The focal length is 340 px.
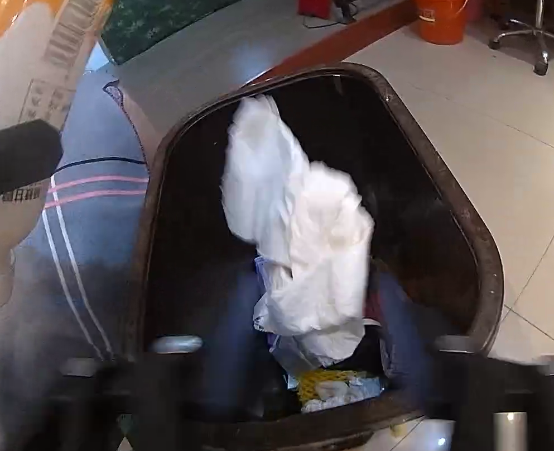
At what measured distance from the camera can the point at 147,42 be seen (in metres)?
2.09

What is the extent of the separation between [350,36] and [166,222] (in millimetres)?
1505

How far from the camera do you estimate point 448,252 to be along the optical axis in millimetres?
187

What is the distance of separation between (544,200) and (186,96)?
1390 millimetres

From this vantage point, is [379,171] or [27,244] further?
[379,171]

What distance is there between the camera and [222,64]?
4.854 ft

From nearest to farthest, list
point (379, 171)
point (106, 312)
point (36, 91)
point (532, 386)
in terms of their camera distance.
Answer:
point (532, 386) → point (36, 91) → point (106, 312) → point (379, 171)

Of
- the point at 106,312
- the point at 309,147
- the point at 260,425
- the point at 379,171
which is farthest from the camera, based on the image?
the point at 309,147

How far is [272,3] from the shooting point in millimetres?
1913

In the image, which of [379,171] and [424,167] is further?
[379,171]

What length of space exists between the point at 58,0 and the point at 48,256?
0.635 feet

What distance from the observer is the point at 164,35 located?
2.12 m

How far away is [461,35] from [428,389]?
175.1cm

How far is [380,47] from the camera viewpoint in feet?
4.71

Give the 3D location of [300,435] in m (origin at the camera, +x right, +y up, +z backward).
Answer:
(0.007, -0.089, -0.126)

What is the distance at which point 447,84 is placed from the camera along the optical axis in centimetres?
114.2

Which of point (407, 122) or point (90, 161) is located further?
point (90, 161)

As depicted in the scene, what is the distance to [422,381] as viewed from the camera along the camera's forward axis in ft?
0.25

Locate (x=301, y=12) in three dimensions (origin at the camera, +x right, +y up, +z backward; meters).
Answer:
(0.105, 1.143, -1.608)

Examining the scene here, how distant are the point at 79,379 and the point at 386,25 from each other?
1.85 m

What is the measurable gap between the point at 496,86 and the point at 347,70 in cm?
117.0

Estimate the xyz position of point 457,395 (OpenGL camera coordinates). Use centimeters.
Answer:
(3.8, -3.9, -6.2)

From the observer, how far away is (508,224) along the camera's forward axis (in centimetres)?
74.7
